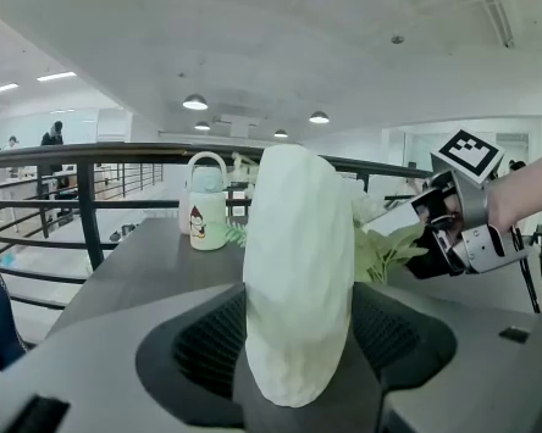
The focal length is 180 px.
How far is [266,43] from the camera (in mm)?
2748

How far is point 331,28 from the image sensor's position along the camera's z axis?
2157 mm

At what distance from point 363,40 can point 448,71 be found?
1.832m

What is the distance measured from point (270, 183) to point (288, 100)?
6012 mm

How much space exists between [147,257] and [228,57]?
4.558 meters

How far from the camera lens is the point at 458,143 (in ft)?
0.414

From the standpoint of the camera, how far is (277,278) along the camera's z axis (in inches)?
3.63

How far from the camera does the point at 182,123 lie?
607.6cm

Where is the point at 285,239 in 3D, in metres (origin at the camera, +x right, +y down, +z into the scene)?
(0.007, 0.011, 0.089)

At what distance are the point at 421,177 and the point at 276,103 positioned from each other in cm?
526.0

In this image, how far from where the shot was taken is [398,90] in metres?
2.979

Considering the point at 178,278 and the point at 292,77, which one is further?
the point at 292,77

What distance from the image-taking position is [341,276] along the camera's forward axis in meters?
0.094

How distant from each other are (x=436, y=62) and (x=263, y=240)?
478.7 centimetres

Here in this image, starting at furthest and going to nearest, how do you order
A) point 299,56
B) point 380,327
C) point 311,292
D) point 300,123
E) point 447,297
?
point 300,123
point 299,56
point 447,297
point 311,292
point 380,327

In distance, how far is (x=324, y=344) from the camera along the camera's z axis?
97mm

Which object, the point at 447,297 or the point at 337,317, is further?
the point at 447,297

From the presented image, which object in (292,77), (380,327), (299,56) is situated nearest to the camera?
(380,327)

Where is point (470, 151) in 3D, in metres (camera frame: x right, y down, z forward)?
(0.203, -0.063, 0.115)

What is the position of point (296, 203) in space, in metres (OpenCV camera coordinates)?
(0.012, -0.006, 0.086)

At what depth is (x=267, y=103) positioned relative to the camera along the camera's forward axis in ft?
16.963

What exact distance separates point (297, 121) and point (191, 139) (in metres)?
3.958

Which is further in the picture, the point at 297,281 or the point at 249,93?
the point at 249,93
